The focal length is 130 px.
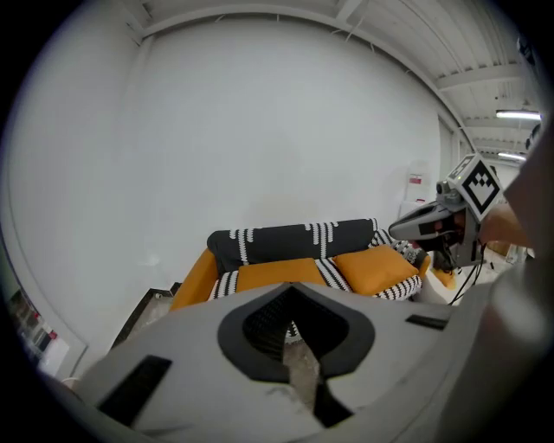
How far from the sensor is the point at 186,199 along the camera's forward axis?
813 millimetres

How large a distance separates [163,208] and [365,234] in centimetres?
171.9

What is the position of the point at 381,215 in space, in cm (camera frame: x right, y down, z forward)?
(103.8, -2.0, 117.1)

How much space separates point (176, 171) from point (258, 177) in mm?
597

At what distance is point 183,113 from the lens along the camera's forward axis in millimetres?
625

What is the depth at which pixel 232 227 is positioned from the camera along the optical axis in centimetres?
94.3

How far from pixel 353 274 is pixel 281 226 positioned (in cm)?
60.3

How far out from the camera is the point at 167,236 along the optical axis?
849 mm

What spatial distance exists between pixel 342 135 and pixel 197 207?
1.231 meters

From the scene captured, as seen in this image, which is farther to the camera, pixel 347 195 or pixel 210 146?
pixel 347 195

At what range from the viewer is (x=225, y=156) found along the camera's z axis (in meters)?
0.791

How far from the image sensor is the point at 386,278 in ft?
1.944

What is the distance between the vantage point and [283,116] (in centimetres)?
77.2

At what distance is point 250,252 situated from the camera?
918 mm

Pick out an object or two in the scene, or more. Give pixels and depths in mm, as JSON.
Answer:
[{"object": "cushions", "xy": [277, 274], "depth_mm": 712}]

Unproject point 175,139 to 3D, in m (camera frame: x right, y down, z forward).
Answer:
(-0.737, -0.542, 0.671)

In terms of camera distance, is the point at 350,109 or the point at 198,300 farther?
the point at 350,109

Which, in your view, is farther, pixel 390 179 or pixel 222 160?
pixel 390 179
